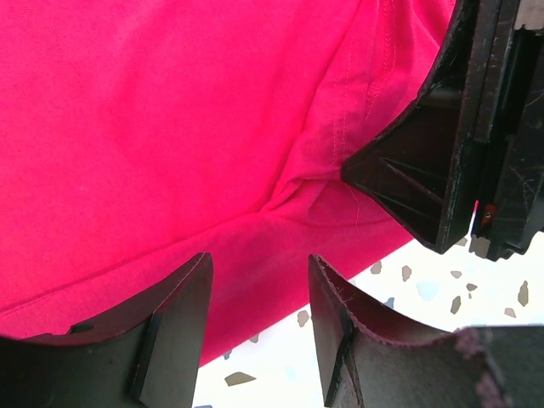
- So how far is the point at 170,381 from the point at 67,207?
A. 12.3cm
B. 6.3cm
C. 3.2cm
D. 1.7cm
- A. 12.3cm
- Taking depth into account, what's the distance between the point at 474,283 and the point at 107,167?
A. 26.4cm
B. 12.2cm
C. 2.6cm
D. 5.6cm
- A. 26.4cm
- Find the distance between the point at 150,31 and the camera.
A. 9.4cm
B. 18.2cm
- B. 18.2cm
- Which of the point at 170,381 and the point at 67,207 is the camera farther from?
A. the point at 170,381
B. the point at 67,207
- B. the point at 67,207
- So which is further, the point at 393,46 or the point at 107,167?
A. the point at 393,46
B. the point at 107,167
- A. the point at 393,46
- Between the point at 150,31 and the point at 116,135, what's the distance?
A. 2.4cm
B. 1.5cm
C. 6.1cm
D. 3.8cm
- C. 6.1cm
